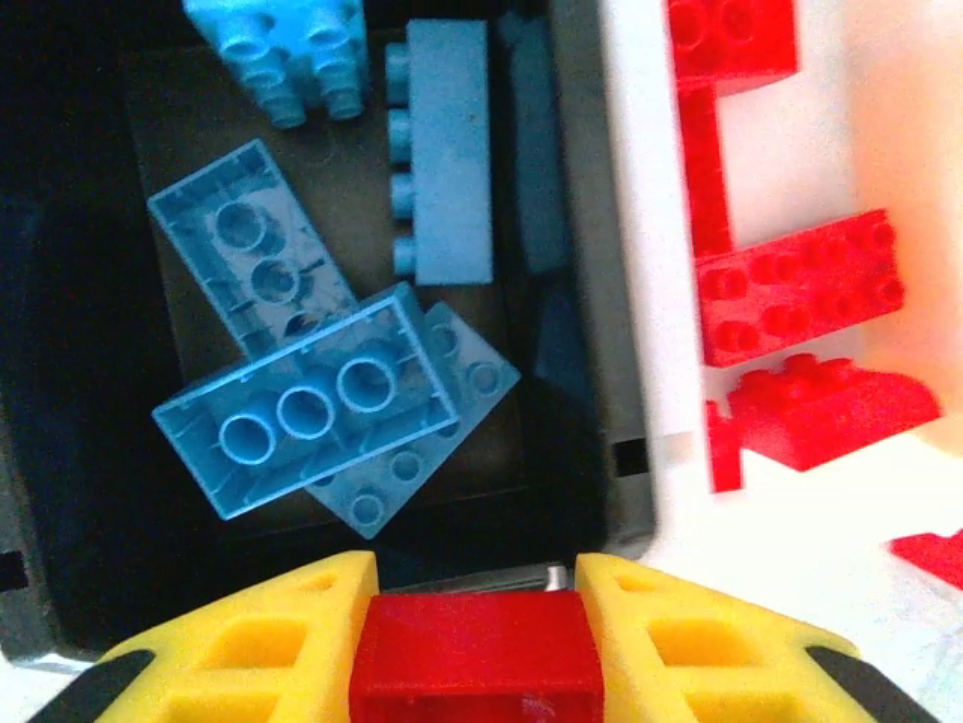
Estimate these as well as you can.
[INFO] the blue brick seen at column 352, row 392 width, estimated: 3 centimeters
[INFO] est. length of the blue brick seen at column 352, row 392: 6 centimeters
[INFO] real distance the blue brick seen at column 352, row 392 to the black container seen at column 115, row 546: 6 centimeters
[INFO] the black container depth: 13 centimeters
